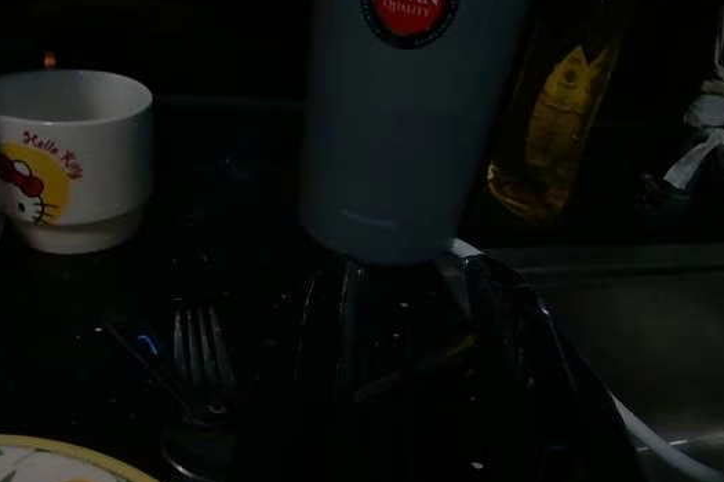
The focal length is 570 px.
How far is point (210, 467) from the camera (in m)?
0.187
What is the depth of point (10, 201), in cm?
27.8
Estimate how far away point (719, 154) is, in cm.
45.5
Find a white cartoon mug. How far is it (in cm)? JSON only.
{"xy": [64, 157], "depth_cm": 26.3}
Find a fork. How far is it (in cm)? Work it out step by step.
Position in the image: (202, 347)
Endpoints: (173, 362), (227, 349)
Span in pixels = √((227 − 173)² + (362 − 349)²) = 56 px
Real span ≈ 2.3 cm
Distance = focal length × real span ÷ span in pixels = 570 × 2.3 ÷ 56 = 23.4 cm
